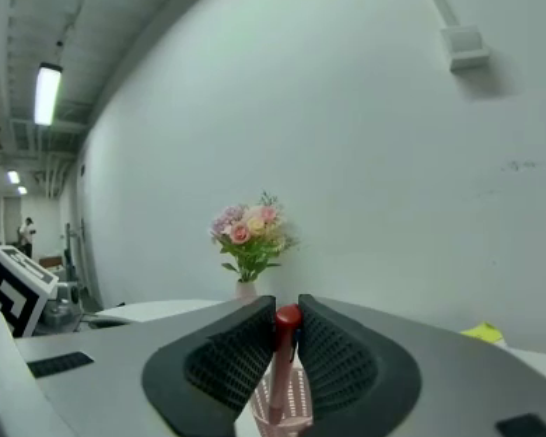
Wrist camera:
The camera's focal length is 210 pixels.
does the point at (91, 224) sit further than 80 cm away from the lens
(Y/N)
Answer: Y
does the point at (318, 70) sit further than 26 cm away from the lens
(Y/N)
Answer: Y
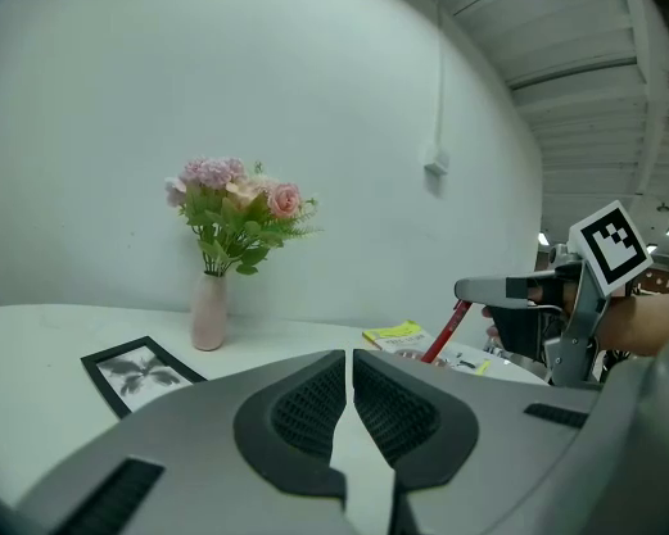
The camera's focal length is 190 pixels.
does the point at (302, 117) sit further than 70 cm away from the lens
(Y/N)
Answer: N
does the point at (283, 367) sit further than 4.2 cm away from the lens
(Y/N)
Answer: Y
